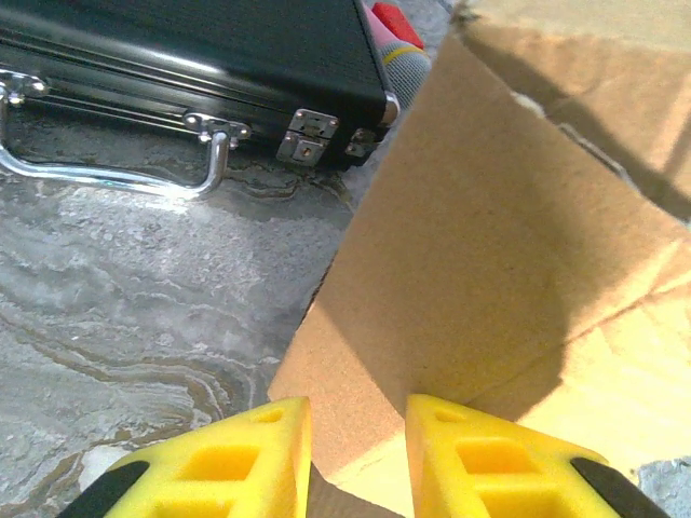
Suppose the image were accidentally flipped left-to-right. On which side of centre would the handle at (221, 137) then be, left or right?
right
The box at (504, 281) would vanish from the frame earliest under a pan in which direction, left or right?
left
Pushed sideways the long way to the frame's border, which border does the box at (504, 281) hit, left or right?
left
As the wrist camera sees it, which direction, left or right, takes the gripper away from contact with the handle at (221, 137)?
right
